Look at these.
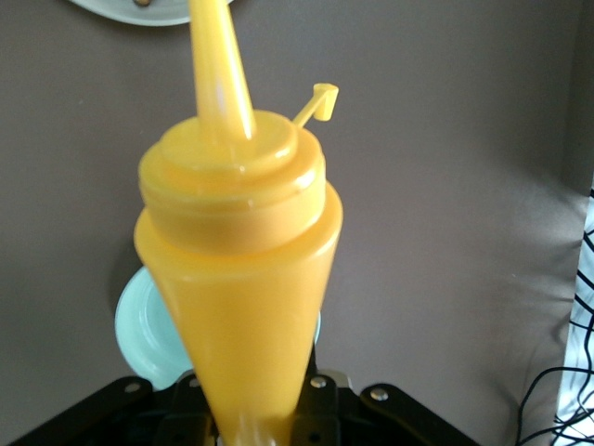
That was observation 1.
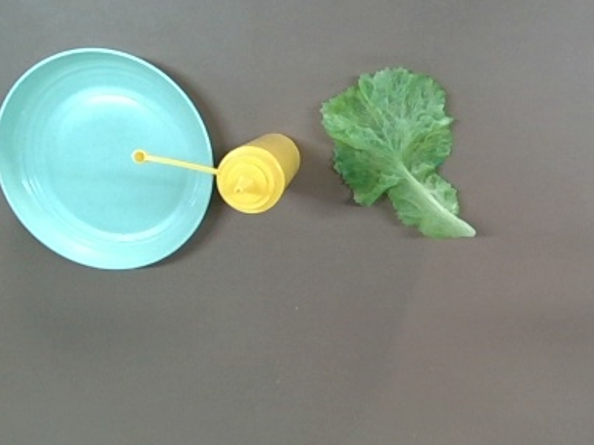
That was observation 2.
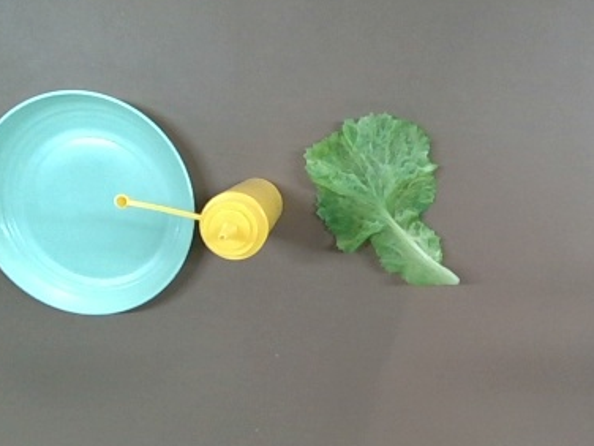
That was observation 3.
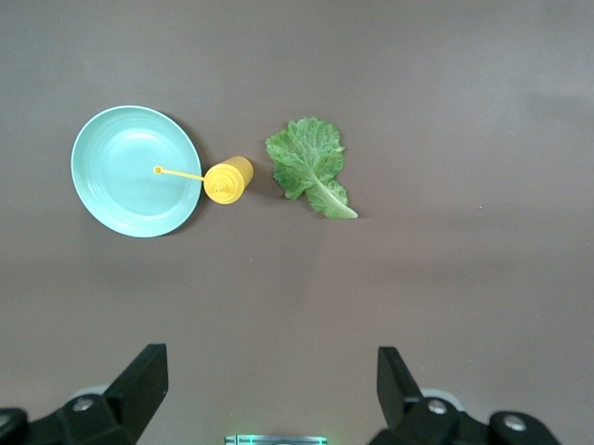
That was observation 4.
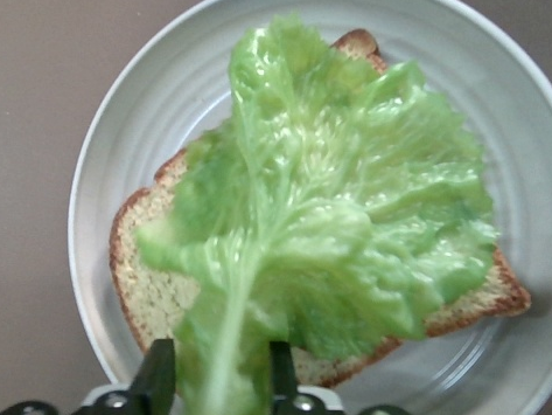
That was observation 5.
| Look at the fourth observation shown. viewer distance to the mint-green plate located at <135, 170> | 55.9 cm |
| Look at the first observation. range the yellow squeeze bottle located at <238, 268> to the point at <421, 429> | 6.6 cm |
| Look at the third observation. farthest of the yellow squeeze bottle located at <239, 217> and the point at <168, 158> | The point at <168, 158> |
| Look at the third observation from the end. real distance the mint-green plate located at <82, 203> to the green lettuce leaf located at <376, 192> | 27.0 cm |
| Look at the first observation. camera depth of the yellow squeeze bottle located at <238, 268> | 7.5 cm |
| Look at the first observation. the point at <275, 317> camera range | 8.4 cm |
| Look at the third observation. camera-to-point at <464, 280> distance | 56.5 cm |
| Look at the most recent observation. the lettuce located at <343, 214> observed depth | 14.5 cm |
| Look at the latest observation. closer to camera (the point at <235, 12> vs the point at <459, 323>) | The point at <459, 323> |
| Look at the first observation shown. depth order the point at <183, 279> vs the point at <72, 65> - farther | The point at <72, 65> |
